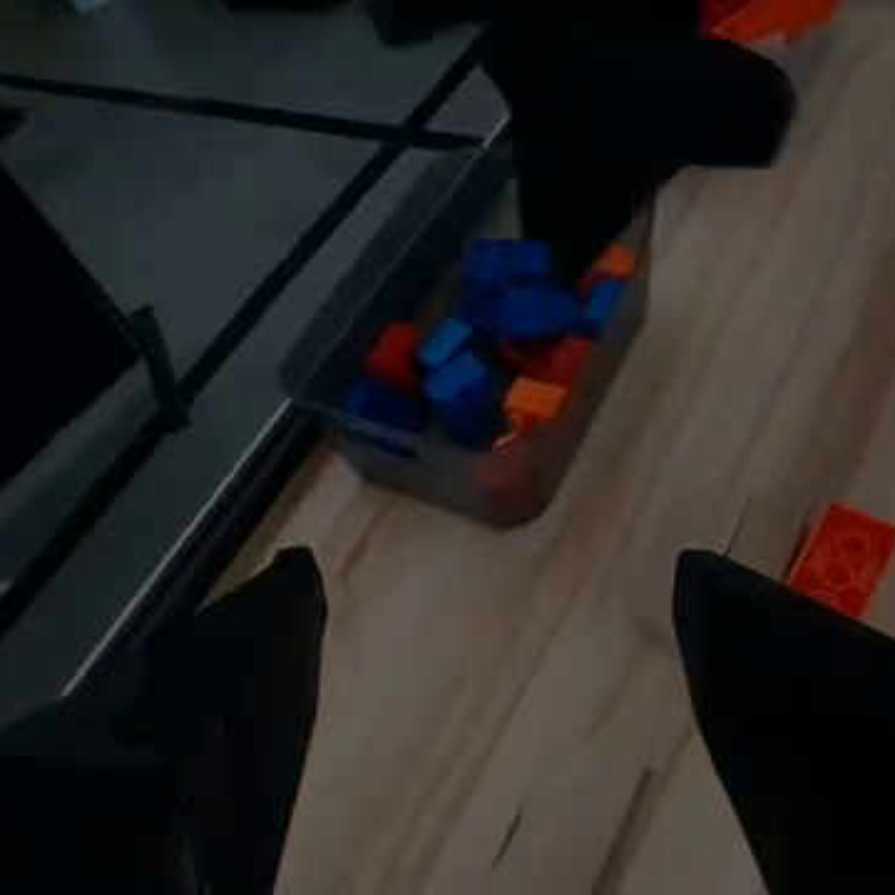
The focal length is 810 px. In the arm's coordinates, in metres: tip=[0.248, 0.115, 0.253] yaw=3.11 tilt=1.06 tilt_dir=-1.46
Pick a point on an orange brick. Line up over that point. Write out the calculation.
Orange brick: pixel (849, 550)
Where the gripper would land: below the picture
Offset right in the picture ≈ 0.112 m
Offset up in the picture ≈ 0.131 m
Picture right, in the arm's axes = (cos(yaw), sin(yaw)) = (cos(3.11), sin(3.11)) = (-1.000, 0.032)
Picture up, in the arm's axes = (-sin(yaw), cos(yaw)) = (-0.032, -1.000)
Move = offset right × picture right + offset up × picture up = 0.112 × (-1.000, 0.032) + 0.131 × (-0.032, -1.000) = (-0.116, -0.127) m
New position = tip + move = (0.248, 0.115) + (-0.116, -0.127) = (0.132, -0.012) m
Length of the move = √((-0.116)² + (-0.127)²) = 0.172 m
Lined up to begin with (within 0.02 m)? 0.172 ≥ 0.02, so no
